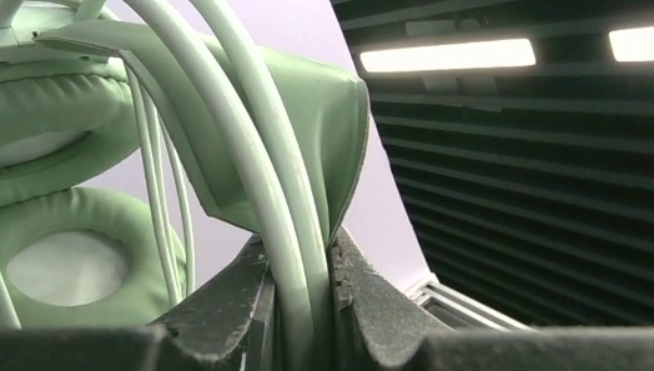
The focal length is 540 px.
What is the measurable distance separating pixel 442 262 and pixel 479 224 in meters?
0.719

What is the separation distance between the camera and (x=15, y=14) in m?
0.166

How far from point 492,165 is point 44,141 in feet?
9.063

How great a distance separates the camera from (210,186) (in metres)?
0.119

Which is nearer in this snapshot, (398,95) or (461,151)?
(461,151)

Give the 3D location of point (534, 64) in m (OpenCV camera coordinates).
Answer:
(0.820, -0.479, 2.125)

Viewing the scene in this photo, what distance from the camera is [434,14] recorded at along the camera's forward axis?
8.288 ft

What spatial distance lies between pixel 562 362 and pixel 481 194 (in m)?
3.092

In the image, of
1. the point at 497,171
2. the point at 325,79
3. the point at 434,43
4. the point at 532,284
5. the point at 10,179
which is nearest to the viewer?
the point at 325,79

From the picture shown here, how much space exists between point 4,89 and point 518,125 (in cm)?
252.0

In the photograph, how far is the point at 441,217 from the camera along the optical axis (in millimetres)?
3509

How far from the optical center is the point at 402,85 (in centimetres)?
304.8

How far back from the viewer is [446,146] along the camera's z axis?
3.020 meters

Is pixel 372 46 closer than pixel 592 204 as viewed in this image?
No

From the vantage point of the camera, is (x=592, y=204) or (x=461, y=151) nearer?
(x=592, y=204)

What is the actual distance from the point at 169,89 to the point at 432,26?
2.647 m

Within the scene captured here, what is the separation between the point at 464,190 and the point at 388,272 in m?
2.300

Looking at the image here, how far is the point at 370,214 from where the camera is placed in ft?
2.864

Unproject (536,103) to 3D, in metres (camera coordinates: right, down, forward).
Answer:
(0.894, -0.353, 2.308)

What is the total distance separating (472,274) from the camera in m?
3.552

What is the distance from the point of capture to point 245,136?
103mm

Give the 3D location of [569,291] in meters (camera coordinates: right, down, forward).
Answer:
(1.256, 0.547, 2.822)

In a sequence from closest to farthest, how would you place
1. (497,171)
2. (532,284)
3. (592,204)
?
(592,204)
(497,171)
(532,284)
